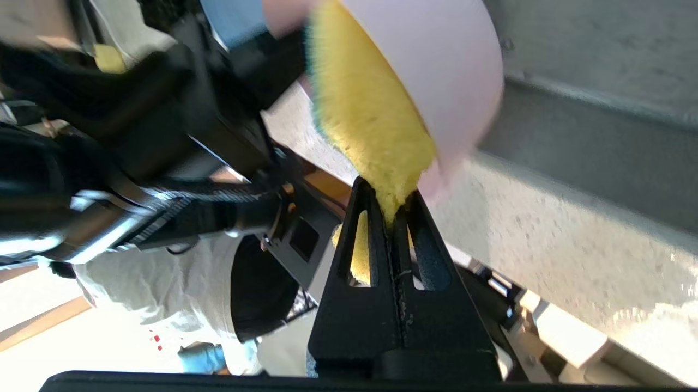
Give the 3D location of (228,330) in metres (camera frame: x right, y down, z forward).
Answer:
(-0.367, 0.398, 1.056)

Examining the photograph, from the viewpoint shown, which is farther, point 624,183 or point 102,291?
point 102,291

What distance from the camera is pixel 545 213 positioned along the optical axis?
272 millimetres

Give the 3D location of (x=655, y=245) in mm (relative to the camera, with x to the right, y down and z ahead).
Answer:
(197, 31, 226)

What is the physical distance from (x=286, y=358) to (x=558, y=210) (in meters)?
0.24

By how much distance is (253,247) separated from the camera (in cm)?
109.0

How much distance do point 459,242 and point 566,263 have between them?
0.10 metres

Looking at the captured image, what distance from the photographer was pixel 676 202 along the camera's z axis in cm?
23.9

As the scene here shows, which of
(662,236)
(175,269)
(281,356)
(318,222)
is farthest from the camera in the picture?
(175,269)

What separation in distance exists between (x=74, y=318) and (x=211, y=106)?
385.7 centimetres

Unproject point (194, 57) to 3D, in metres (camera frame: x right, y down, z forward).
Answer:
(-0.088, -0.079, 0.198)

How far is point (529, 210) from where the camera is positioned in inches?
11.09

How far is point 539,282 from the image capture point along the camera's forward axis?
0.30 m

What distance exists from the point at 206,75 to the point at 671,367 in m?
0.36

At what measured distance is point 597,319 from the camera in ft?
0.89

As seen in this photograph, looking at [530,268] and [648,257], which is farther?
[530,268]

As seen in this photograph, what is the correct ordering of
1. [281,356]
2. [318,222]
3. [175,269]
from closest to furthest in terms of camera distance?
1. [281,356]
2. [318,222]
3. [175,269]

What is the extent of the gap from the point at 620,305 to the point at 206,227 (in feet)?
1.51

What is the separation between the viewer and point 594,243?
253 millimetres

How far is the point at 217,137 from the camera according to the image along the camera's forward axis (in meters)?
0.19

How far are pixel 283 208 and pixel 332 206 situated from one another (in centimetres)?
9.8

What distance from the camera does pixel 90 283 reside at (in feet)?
3.60

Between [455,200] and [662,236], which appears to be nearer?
[662,236]
